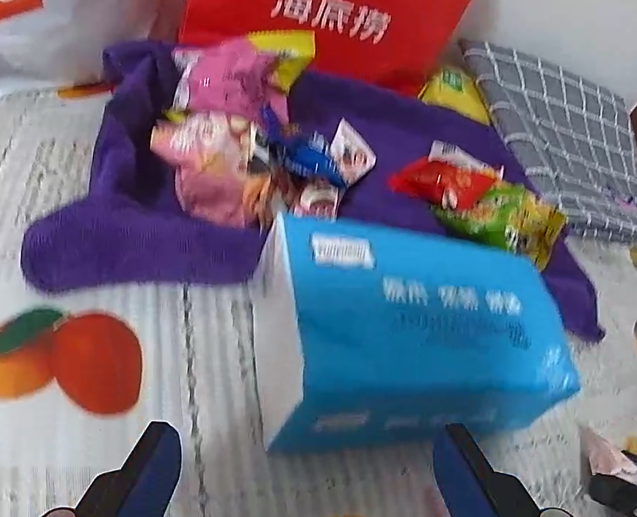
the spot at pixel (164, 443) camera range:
99 millimeters.
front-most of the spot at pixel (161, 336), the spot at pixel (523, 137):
The spot at pixel (161, 336).
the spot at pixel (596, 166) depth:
494 millimeters.
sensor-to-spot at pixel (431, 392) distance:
164 millimeters.
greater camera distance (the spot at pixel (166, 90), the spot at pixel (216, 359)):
The spot at pixel (166, 90).
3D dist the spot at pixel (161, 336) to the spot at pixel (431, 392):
123 millimeters.
